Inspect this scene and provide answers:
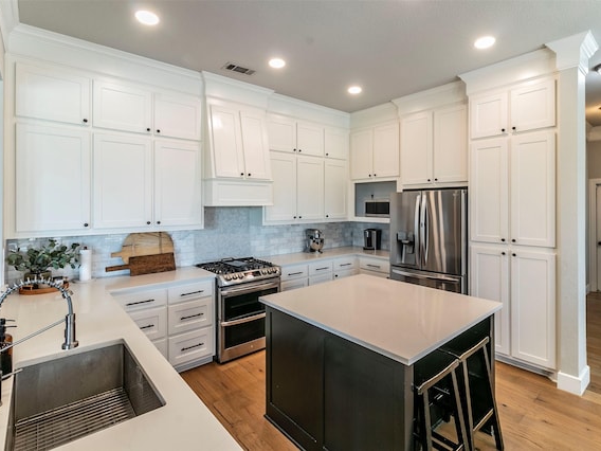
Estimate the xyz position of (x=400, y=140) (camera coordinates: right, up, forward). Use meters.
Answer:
(1.23, 1.04, 4.04)

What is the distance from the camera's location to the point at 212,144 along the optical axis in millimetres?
3332

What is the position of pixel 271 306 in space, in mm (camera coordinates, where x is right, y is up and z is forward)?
(-191, -536, 2210)

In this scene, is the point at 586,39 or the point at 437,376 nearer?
the point at 437,376

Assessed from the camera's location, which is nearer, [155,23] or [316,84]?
[155,23]

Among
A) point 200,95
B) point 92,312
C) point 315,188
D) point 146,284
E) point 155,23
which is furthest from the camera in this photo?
point 315,188

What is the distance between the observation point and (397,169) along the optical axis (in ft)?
13.5

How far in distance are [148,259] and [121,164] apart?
3.01 feet

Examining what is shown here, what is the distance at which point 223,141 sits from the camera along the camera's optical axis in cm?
341

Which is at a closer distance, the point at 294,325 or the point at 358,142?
the point at 294,325

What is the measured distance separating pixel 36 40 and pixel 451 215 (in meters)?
3.78

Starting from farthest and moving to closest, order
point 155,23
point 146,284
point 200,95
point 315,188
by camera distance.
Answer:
1. point 315,188
2. point 200,95
3. point 146,284
4. point 155,23

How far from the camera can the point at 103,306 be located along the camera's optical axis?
7.02 feet

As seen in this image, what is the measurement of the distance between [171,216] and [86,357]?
1813 millimetres

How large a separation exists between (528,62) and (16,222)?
427cm

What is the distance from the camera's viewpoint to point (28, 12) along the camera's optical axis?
2.25 meters

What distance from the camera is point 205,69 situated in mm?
3166

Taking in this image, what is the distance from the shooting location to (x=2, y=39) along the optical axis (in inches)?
87.7

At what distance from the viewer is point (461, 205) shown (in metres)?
3.29

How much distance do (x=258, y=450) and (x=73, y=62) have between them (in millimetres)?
3131

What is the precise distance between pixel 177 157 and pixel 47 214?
3.71ft

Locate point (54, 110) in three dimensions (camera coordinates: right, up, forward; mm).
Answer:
(-1872, 875, 2581)

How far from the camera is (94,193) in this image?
109 inches
